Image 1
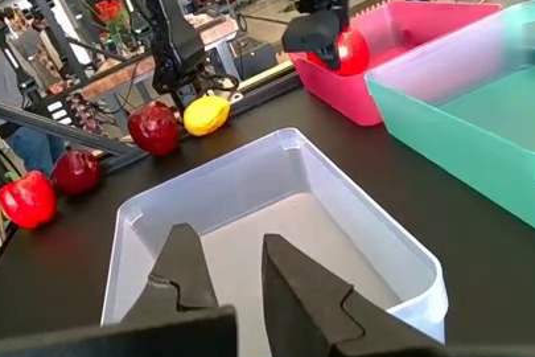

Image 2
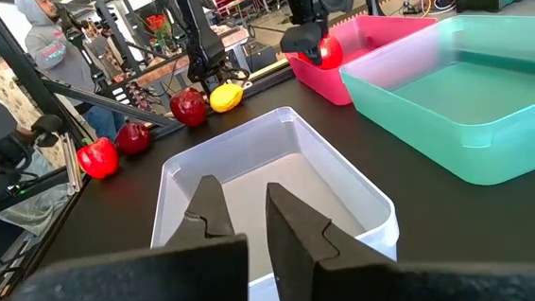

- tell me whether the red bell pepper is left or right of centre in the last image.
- left
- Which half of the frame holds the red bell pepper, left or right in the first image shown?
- left
